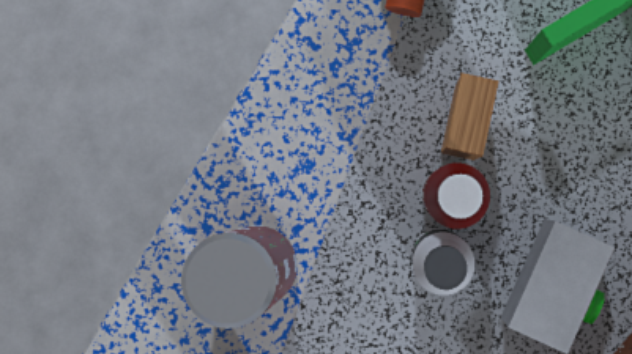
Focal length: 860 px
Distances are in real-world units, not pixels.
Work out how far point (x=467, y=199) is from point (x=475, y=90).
about 9 cm
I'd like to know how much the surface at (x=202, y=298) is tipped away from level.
about 0 deg
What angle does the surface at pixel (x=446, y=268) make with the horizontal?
about 0 deg
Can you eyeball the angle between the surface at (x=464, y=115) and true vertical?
about 90 deg
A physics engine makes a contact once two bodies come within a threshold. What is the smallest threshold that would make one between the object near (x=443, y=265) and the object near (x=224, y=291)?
about 9 cm
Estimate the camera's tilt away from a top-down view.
about 6 deg
